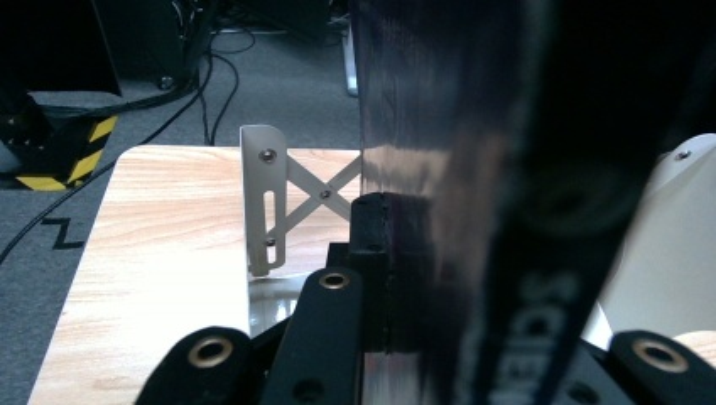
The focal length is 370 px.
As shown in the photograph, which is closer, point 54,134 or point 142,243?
point 142,243

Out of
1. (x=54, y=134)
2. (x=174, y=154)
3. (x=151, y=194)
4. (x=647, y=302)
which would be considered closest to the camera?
(x=647, y=302)

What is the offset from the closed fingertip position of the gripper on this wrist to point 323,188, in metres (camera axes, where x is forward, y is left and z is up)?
(0.138, 0.033, 0.018)

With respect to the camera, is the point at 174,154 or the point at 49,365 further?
the point at 174,154

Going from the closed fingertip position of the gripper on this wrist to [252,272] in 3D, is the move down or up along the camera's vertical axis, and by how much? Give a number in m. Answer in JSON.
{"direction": "down", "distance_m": 0.050}

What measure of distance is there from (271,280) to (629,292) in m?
0.319

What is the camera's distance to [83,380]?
253 millimetres

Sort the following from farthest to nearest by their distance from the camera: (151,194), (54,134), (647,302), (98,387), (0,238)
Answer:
(54,134), (0,238), (151,194), (647,302), (98,387)

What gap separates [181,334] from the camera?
281mm

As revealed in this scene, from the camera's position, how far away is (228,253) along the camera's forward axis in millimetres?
328

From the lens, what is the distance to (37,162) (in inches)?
41.10

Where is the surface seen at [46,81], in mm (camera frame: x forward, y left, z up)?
(1072, 919, 359)

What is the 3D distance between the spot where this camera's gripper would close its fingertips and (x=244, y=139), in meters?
0.114

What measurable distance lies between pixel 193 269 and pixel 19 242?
95.2cm

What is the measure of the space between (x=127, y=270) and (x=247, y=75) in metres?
1.372

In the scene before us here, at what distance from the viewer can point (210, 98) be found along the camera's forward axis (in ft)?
4.542

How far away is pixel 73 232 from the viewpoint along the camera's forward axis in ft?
3.178

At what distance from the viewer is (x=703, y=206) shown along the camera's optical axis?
0.274 m

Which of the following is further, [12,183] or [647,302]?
[12,183]

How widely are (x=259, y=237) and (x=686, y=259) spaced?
1.075 ft

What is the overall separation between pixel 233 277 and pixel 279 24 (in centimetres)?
168.4

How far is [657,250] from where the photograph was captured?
30.4 cm

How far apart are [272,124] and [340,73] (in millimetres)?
458

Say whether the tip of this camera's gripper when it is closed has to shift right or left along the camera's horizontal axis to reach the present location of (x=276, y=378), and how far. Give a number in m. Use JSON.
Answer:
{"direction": "left", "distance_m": 0.022}

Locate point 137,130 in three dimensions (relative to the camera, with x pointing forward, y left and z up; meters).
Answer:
(1.220, 0.739, 0.243)

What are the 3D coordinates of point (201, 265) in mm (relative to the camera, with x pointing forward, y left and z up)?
(317, 136, -54)

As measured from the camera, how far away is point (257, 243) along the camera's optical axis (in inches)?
10.82
